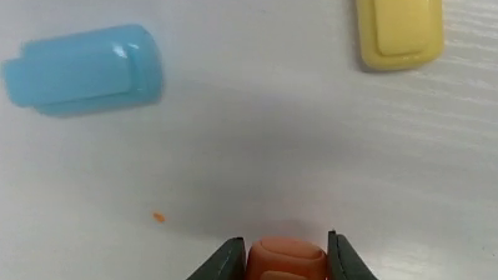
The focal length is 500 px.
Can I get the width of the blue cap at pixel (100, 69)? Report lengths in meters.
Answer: 0.023
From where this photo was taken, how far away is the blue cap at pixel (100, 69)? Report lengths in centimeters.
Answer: 14.6
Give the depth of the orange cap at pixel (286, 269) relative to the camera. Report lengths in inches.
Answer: 5.3
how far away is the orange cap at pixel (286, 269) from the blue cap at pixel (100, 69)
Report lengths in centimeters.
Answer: 8.1
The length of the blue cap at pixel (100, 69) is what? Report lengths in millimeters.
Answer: 46
